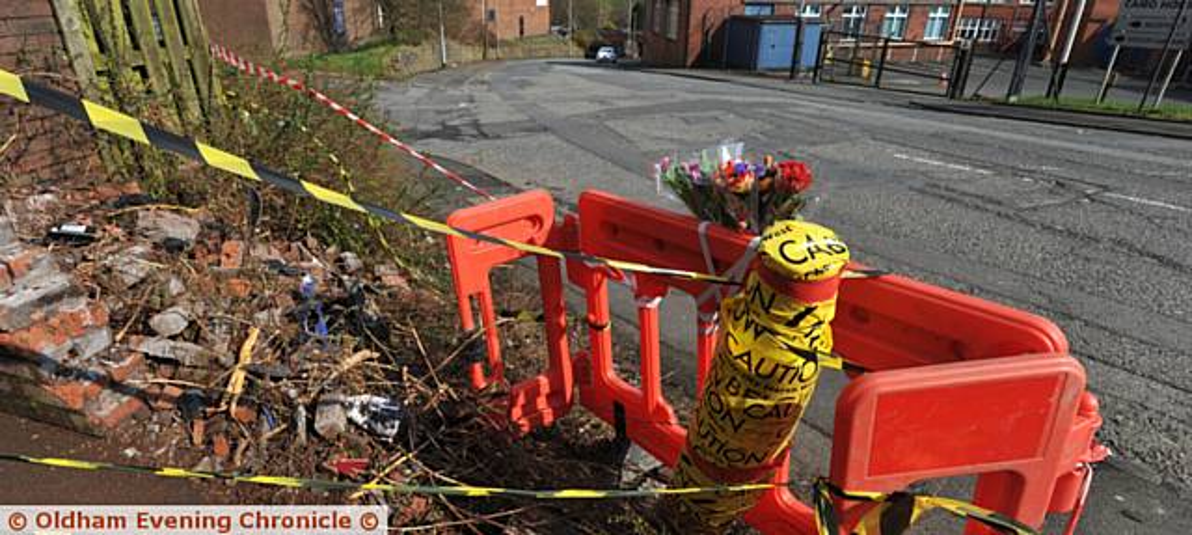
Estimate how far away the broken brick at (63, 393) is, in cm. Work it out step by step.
Endpoints: (43, 385), (87, 399)
Actual size ≈ 18.8 cm
Size in pixels = √((87 - 43)² + (399 - 385)²) = 46 px
Focal length ≈ 620 px
Depth = focal length × actual size / size in pixels = 620 × 18.8 / 46 = 253.4 cm
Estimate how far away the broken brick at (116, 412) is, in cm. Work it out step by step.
Endpoints: (93, 424), (132, 395)
Actual size ≈ 20.4 cm
Size in pixels = √((132 - 93)² + (424 - 395)²) = 49 px
Depth = focal length × actual size / size in pixels = 620 × 20.4 / 49 = 258.1 cm
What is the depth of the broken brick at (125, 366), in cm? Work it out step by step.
Endpoints: (108, 366), (146, 366)
Actual size ≈ 16.6 cm
Size in pixels = 146 - 108 = 38 px
Depth = focal length × actual size / size in pixels = 620 × 16.6 / 38 = 270.8 cm
